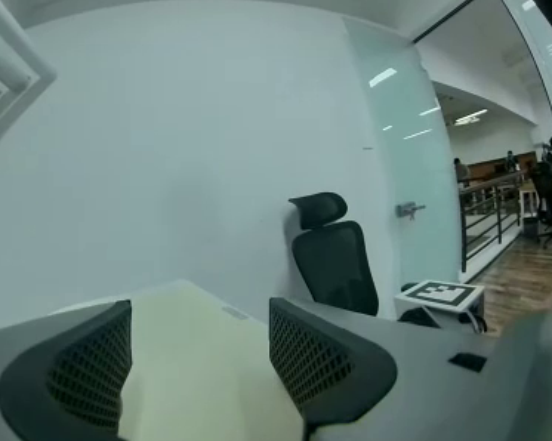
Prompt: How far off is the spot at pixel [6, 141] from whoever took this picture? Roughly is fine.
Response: about 61 centimetres

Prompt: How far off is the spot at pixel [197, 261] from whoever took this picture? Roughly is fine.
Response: about 105 centimetres

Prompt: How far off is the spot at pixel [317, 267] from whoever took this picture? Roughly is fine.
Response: about 102 centimetres

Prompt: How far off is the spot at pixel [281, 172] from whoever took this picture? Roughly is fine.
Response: about 121 centimetres

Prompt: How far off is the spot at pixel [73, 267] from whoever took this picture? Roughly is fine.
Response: about 80 centimetres

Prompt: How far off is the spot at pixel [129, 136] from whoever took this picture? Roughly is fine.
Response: about 90 centimetres

